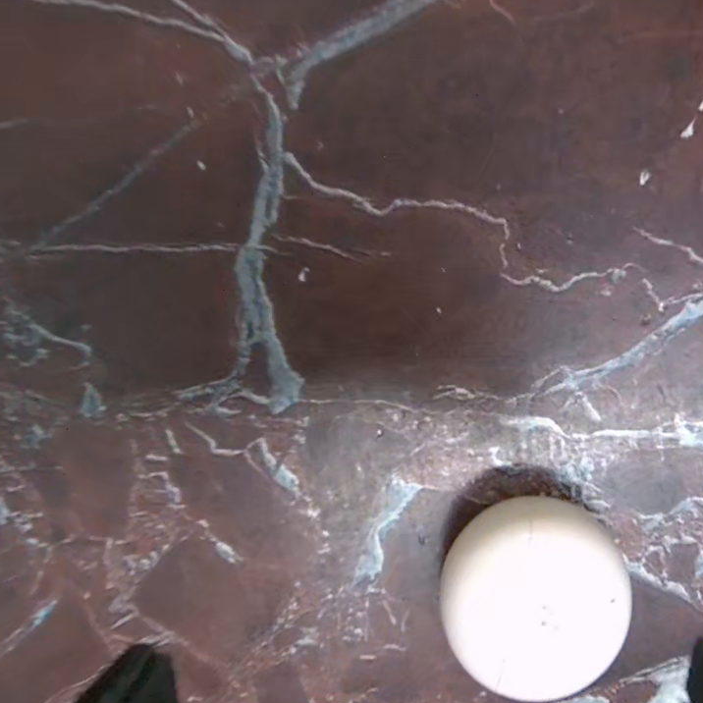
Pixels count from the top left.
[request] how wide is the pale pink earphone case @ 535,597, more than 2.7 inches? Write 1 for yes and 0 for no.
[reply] 0
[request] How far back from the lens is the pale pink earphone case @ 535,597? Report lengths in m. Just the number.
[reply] 0.16
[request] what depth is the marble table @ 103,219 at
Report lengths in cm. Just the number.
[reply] 17
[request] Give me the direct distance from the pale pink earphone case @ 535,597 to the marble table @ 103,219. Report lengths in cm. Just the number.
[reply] 14
